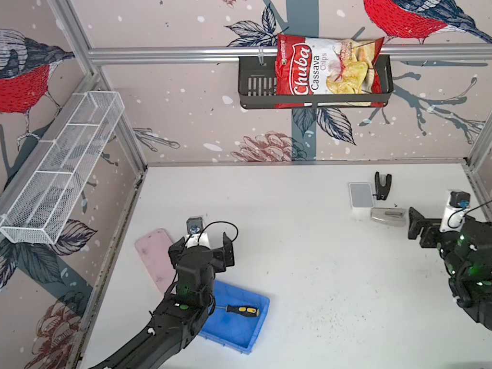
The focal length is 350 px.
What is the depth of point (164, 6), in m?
0.880
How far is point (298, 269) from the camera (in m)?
0.971
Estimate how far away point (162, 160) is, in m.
1.261
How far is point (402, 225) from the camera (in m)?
1.060
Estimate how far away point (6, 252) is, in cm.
70.2
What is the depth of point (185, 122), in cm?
114.6
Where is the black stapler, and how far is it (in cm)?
(381, 190), 113.1 cm
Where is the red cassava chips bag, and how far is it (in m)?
(306, 65), 0.892 m
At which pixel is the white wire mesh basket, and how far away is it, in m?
(63, 161), 0.809 m
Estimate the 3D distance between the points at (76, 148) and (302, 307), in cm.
68.7
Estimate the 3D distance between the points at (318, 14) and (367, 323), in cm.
80.1
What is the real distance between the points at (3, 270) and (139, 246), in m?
0.332
